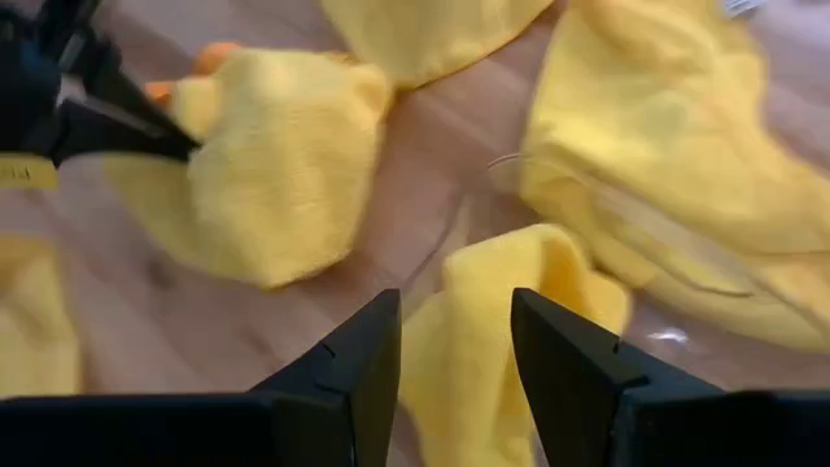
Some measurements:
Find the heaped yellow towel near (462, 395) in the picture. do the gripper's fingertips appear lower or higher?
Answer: higher
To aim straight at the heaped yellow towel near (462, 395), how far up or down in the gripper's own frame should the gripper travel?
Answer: 7.3 centimetres down
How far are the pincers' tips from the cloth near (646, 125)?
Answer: 20.8 centimetres
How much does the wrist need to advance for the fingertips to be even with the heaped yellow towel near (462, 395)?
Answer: 5.1 centimetres
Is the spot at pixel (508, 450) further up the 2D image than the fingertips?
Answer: no
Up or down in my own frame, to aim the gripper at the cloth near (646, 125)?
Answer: up
